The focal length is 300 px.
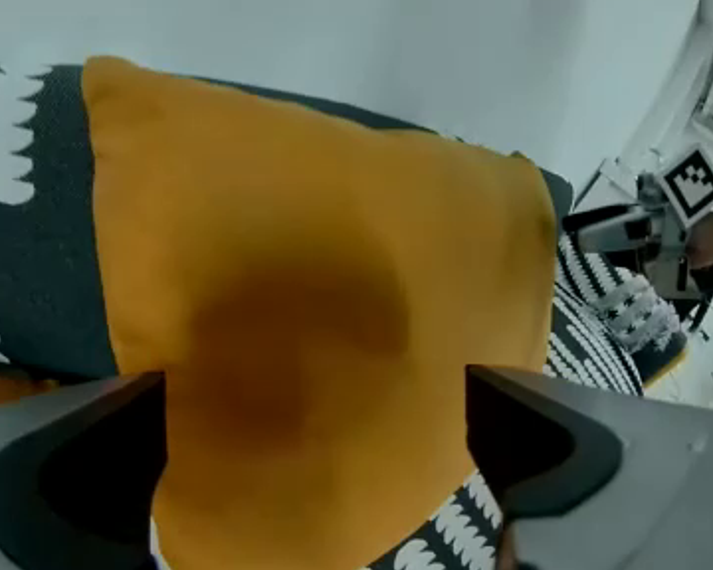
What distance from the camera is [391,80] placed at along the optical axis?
0.297m

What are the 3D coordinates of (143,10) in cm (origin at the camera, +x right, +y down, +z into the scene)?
(-16.1, -20.3, 13.5)

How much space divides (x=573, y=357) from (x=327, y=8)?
29.69 inches

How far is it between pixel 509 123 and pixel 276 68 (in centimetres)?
45.5

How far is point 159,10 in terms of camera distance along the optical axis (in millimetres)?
141

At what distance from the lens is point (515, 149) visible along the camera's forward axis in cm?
55.8

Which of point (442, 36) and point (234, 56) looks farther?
point (442, 36)

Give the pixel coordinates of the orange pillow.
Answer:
[298, 327]

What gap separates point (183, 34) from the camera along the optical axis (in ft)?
0.541

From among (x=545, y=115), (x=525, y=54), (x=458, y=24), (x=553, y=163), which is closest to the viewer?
(x=458, y=24)

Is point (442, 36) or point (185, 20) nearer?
point (185, 20)

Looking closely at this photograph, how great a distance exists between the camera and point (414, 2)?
23.2 cm

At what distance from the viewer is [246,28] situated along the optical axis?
0.613ft

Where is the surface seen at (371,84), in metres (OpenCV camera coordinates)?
(0.020, -0.226, 0.290)

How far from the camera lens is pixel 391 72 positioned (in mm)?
289

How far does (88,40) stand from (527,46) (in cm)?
56.8

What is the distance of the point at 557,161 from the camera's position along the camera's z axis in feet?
2.379

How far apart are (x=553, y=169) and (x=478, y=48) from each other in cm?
59.3
